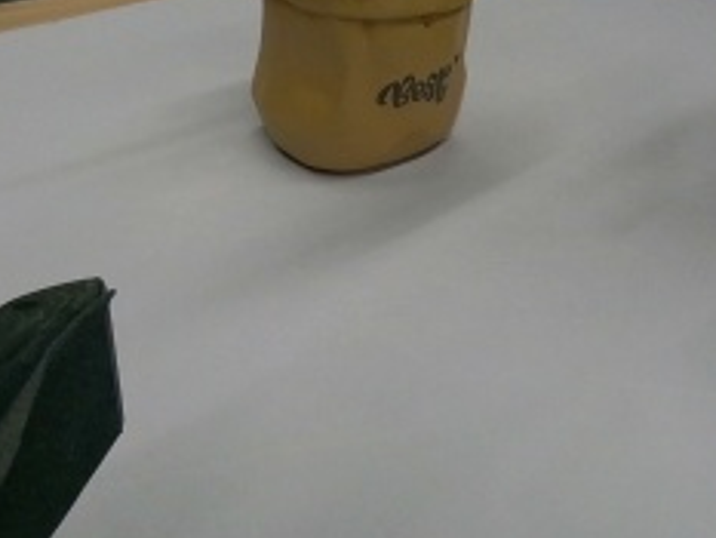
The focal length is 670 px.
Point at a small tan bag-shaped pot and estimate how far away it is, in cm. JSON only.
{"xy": [358, 81], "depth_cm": 23.1}
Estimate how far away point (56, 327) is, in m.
0.074
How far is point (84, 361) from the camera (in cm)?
7.8
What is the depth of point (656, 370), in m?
0.192
